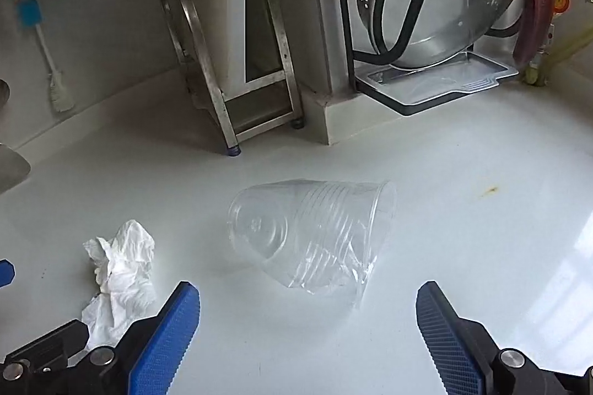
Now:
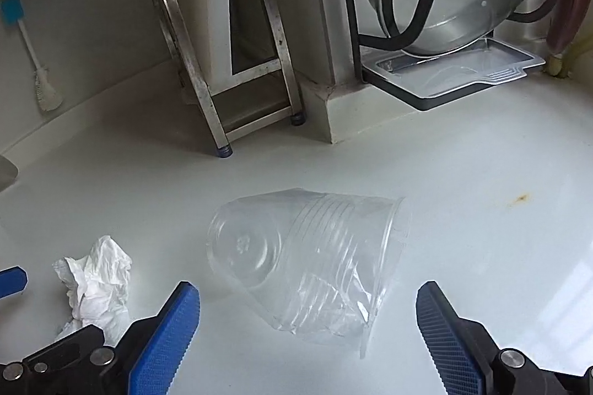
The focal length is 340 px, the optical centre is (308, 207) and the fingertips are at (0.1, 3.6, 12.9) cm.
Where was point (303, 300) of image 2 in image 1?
[308, 264]
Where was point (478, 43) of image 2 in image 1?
[458, 56]
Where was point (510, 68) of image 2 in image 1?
[484, 78]
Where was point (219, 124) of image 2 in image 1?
[230, 126]
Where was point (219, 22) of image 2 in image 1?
[235, 36]
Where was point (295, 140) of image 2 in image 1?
[296, 141]
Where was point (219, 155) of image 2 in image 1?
[228, 154]
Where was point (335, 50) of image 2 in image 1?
[332, 64]
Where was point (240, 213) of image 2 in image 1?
[254, 198]
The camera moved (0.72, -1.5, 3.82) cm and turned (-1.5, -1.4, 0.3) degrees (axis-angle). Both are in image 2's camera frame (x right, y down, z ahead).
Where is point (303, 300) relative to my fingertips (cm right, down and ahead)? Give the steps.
Same point in image 1: (308, 264)
Lens distortion: small
Corrected for the turn = (308, 264) rotated by (1.5, 1.4, -0.3) degrees = (317, 255)
Parallax in y = 255 - 300 = -45 px
Pixels from centre = 255 - 207 = 48 px
Depth = (focal length * move down - pixels from centre * move ahead) / parallax = (340 * (-1.5) - 48 * 3.82) / (-45) = (-510 - 183.36) / (-45) = -693.36 / (-45) = 15.4 cm
Right of the camera: about -0.2 cm
Down from the camera: about 4.4 cm
Offset = (right, down, depth) - fingertips = (-0.2, 4.4, 15.4) - (0.1, 3.6, 12.9) = (-0.3, 0.8, 2.5) cm
Between the fingers? no
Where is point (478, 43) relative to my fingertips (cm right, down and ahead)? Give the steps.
Same point in image 1: (458, 56)
Lens distortion: too large to triangulate
Depth: about 24.9 cm
Right of the camera: about 15.2 cm
Down from the camera: about -14.7 cm
Offset = (right, down, depth) - fingertips = (15.2, -14.7, 24.9) - (0.1, 3.6, 12.9) = (15.1, -18.3, 12.0) cm
Between the fingers? no
